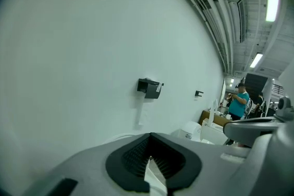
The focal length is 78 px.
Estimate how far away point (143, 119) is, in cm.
64.5
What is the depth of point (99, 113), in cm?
49.7
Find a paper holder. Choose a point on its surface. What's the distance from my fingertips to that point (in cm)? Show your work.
Where the fingertips would meet: pixel (152, 132), depth: about 11.0 cm
Paper holder: pixel (149, 88), depth: about 55.5 cm
Ahead = object depth - fingertip depth = 55.5 - 11.0 = 44.5 cm
Right of the fingertips: about 1.0 cm
Down from the fingertips: about -10.8 cm
Distance = sqrt(ahead^2 + right^2 + down^2) = sqrt(44.5^2 + 1.0^2 + (-10.8)^2) = 45.8 cm
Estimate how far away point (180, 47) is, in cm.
78.8
